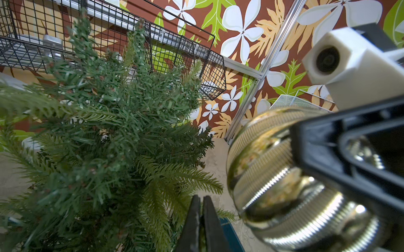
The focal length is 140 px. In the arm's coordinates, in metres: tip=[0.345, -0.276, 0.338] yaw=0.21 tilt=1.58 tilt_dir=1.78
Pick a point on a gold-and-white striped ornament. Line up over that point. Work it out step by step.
Gold-and-white striped ornament: at (272, 174)
Where the gripper would land: (201, 203)
Error right in the picture ≈ 0.011 m
Error up in the picture ≈ -0.019 m (measured in the arm's xy plane; from this camera angle, the point appears above the landing spot)
Picture right, in the arm's axes = (cos(yaw), sin(yaw)) = (cos(0.21), sin(0.21)) = (0.978, 0.208)
Picture up, in the arm's axes = (-sin(yaw), cos(yaw)) = (-0.208, 0.978)
Move = error right × picture right + error up × picture up = 0.011 × (0.978, 0.208) + (-0.019) × (-0.208, 0.978) = (0.015, -0.016) m
Target = tip + move = (0.345, -0.276) + (0.015, -0.016) = (0.360, -0.292) m
Length of the move = √(0.015² + (-0.016)²) = 0.022 m
Already lined up (within 0.02 m)? 0.022 ≥ 0.02, so no
